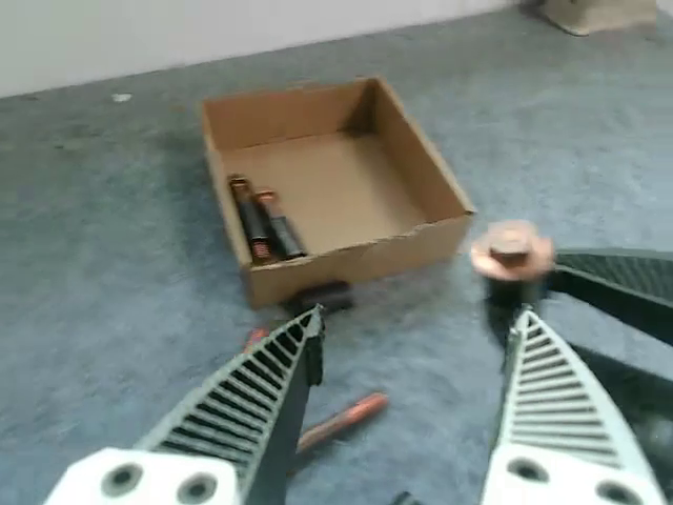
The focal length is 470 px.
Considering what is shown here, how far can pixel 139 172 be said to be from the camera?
373 millimetres

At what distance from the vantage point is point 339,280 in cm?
31.3

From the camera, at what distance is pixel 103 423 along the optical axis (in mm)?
259

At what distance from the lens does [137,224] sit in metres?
0.34

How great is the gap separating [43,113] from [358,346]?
0.33m

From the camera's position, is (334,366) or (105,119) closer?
(334,366)

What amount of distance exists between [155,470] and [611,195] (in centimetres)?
43.5

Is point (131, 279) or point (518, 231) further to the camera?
point (131, 279)

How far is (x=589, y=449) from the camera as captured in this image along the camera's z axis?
3.08 inches

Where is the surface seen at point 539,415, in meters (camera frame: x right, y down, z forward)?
(0.036, 0.029, 0.086)

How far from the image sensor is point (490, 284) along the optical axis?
0.466ft

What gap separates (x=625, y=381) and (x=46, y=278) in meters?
0.32

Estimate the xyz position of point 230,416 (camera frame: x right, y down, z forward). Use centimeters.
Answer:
(-2.1, 3.2, 9.3)

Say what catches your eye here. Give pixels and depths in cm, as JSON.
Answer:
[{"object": "loose bolt", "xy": [342, 416], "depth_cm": 26.7}]

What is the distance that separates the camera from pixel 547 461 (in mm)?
73

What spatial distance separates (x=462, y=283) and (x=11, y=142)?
1.207 ft

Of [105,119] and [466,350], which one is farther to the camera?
[105,119]

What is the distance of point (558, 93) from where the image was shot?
50.1cm
